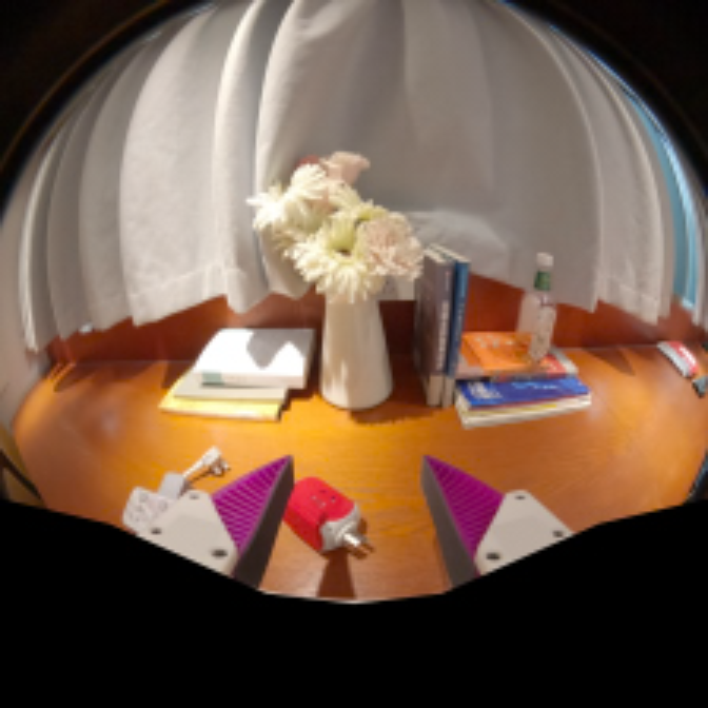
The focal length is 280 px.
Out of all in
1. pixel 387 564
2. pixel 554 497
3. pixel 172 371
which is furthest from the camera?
pixel 172 371

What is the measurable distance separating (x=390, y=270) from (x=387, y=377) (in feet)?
0.705

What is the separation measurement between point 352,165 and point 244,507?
15.97 inches

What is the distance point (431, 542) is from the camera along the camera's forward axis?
0.244m

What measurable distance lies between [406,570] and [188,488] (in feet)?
0.950

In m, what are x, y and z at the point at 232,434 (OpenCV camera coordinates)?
(-0.201, 0.134, 0.411)

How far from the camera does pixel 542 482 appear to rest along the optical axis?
0.279m

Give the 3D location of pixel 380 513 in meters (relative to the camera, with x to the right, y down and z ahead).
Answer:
(0.031, 0.189, 0.286)

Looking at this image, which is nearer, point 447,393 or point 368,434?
point 368,434

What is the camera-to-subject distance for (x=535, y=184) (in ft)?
1.194

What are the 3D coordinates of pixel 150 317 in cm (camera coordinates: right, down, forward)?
(-39.0, -6.8, 41.7)

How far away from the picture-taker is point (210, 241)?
1.539 feet

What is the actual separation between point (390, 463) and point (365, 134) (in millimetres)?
540

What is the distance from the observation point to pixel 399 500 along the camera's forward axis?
11.80 inches

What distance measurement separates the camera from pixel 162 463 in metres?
0.344

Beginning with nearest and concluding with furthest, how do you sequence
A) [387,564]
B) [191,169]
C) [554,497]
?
1. [387,564]
2. [554,497]
3. [191,169]

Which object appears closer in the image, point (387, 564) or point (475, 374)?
point (387, 564)

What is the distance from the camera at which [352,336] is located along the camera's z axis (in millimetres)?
412

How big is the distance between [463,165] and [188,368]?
2.494 ft

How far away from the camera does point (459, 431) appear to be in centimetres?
39.1

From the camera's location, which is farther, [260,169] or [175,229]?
[175,229]

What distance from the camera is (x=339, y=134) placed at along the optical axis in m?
0.374
